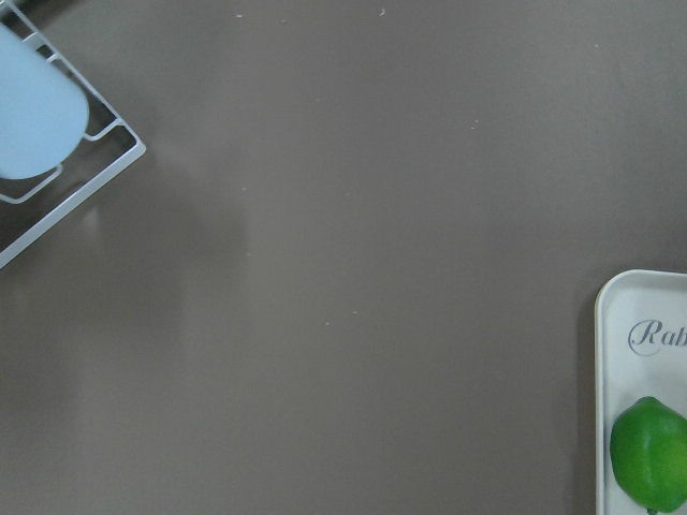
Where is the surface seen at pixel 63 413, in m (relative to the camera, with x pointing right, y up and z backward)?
(-0.196, -0.108, -0.349)

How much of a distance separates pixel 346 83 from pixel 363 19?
6.0cm

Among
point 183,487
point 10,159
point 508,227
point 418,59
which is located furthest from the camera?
point 418,59

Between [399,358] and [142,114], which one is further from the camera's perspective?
[142,114]

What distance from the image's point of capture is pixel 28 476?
0.340 m

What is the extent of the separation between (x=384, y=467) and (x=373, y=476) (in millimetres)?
10

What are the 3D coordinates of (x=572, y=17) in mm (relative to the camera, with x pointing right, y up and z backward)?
(195, 207, -425)

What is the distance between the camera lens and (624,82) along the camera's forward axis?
1.360 ft

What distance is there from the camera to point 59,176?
1.248 feet

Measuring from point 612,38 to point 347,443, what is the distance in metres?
0.396

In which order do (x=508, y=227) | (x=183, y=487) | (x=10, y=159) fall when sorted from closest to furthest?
1. (x=10, y=159)
2. (x=183, y=487)
3. (x=508, y=227)

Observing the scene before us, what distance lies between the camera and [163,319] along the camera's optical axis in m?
0.364

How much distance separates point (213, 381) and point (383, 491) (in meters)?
0.142

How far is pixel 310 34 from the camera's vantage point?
0.413 metres

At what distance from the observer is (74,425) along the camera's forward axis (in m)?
0.348

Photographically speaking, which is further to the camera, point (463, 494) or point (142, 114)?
point (142, 114)

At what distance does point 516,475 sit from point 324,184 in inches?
10.02

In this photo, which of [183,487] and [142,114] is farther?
[142,114]

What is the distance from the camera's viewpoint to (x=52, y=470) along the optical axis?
1.121ft

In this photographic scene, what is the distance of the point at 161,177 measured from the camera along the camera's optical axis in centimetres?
38.5

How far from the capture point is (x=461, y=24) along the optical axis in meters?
0.420

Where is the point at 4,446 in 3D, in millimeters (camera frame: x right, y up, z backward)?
(-235, -129, -344)

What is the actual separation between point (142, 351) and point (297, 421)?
12.3cm
